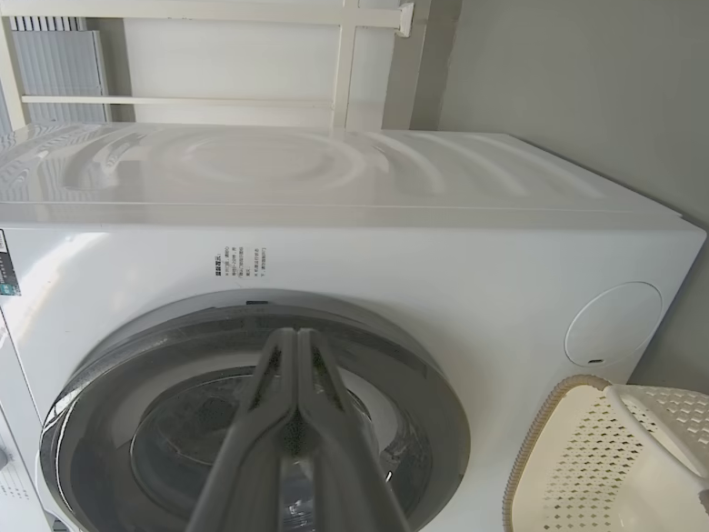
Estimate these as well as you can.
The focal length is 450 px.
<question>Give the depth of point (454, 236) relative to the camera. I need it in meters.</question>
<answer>From the viewpoint of this photo, point (454, 236) is 0.391m away.</answer>
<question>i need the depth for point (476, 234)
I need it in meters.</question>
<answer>Point (476, 234) is at a depth of 0.394m.</answer>
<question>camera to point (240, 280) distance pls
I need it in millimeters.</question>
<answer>Point (240, 280) sits 375mm from the camera.</answer>
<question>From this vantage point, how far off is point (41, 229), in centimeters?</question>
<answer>The camera sees point (41, 229) at a depth of 32.5cm.</answer>
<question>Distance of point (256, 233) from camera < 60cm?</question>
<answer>yep</answer>
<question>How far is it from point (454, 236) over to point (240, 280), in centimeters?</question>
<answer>The segment joining point (454, 236) and point (240, 280) has a length of 18.3cm.</answer>
